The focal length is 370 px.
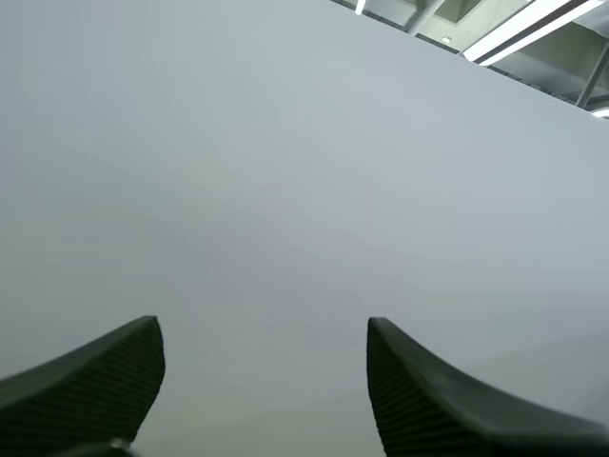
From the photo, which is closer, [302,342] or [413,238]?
[413,238]

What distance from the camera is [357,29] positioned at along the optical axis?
1.035ft

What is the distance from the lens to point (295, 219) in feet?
1.244

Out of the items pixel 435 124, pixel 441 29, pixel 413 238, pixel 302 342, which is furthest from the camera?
pixel 441 29

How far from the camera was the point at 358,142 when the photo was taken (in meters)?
0.348

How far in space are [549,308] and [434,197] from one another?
183mm

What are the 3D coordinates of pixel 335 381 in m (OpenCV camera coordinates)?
(0.033, 0.171, 0.423)

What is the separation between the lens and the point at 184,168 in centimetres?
37.2

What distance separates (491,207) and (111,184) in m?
0.388

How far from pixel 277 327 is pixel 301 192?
152mm

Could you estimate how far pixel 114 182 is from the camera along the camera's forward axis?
1.240 ft

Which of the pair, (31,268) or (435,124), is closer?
(435,124)

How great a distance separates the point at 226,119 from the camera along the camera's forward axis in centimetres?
35.2

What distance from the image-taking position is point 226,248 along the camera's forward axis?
15.34 inches

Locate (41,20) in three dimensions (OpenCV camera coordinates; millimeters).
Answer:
(-232, -185, 320)

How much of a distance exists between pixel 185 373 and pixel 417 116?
1.220 feet

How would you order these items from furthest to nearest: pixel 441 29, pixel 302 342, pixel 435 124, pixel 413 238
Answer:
pixel 441 29 > pixel 302 342 > pixel 413 238 > pixel 435 124

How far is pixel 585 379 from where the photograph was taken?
1.366 ft

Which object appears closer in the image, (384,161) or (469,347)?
(384,161)

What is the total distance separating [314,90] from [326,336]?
0.841 feet

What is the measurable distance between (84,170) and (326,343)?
0.316 metres

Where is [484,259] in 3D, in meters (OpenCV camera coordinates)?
(0.186, 0.028, 0.384)

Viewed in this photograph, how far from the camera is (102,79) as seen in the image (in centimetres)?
34.8
